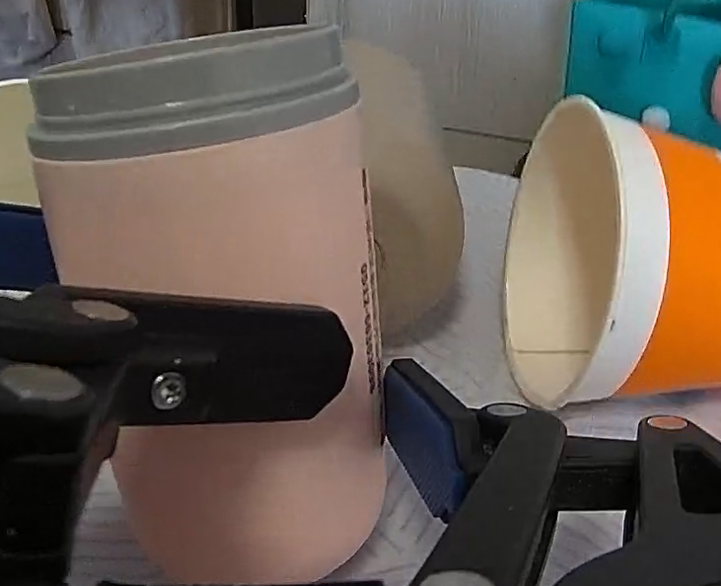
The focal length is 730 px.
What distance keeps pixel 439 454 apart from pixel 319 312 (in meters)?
0.028

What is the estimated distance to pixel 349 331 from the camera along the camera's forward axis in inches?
4.58

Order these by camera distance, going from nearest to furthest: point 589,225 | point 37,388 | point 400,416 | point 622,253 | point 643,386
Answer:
point 37,388 < point 400,416 < point 622,253 < point 643,386 < point 589,225

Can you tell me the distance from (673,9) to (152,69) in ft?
1.710

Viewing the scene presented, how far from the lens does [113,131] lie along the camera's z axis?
9.2cm

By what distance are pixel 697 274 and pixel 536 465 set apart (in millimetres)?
119

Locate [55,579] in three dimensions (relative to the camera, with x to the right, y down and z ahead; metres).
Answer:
(-0.027, 0.028, 0.061)

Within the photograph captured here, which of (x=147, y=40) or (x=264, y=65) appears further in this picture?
(x=147, y=40)

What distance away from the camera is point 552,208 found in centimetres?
23.9

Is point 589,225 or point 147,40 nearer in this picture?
point 589,225

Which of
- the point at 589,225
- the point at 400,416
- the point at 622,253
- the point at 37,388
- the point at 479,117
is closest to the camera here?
the point at 37,388

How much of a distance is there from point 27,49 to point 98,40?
1.049 ft

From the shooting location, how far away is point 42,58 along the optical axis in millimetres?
1174

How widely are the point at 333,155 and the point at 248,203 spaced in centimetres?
1.6

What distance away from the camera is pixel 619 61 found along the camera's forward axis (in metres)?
0.603

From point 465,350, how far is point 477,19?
66.4 centimetres

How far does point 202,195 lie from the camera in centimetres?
9.6

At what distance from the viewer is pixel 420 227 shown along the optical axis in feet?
0.676

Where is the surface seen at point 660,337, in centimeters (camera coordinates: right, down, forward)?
(8.0, 1.3, 18.4)

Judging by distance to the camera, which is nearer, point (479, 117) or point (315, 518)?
point (315, 518)

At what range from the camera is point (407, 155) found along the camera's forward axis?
0.682 feet

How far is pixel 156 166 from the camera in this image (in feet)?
0.306

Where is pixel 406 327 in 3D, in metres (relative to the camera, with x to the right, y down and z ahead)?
(0.015, 0.011, 0.230)
